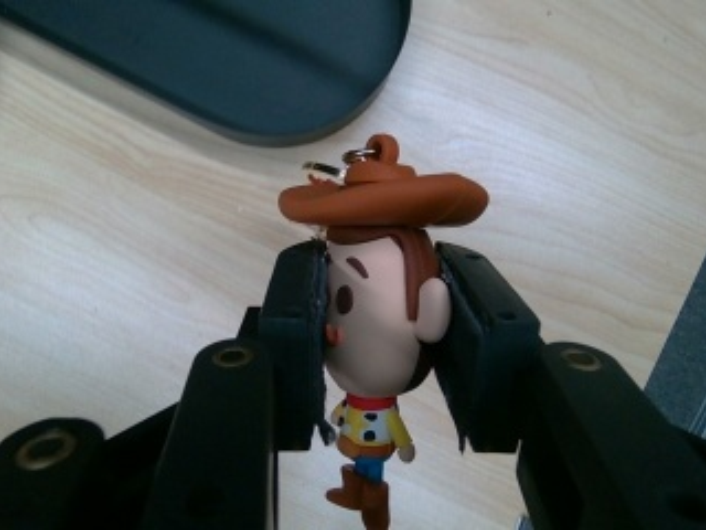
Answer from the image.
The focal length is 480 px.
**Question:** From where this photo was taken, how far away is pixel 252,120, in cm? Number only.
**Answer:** 28

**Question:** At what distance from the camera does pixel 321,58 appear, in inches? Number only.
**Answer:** 11

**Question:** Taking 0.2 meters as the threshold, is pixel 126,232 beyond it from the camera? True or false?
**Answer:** True.

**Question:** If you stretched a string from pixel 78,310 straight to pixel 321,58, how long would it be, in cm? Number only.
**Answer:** 21

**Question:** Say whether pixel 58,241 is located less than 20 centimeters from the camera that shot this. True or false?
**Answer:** False.

